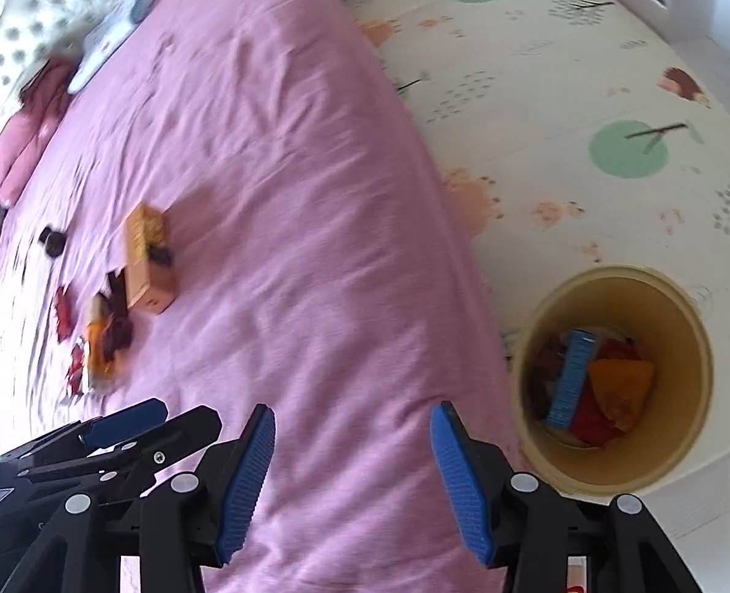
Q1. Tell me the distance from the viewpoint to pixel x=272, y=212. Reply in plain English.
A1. Depth: 29.9 centimetres.

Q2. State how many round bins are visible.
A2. There is one round bin.

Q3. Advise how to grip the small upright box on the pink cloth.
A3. Close the jaws gently on its opposite sides so the box isn't crushed.

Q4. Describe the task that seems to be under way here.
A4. Small items appear to be getting picked up from the bed and put in a round bin.

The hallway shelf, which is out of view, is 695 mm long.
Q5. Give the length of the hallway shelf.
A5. 695 mm

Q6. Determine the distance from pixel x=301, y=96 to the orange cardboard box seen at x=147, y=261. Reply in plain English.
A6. Around 21.9 centimetres.

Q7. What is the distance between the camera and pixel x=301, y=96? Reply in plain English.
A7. It's about 33.1 centimetres away.

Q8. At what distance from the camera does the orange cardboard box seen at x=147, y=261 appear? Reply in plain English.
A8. I'd say 30.7 centimetres.

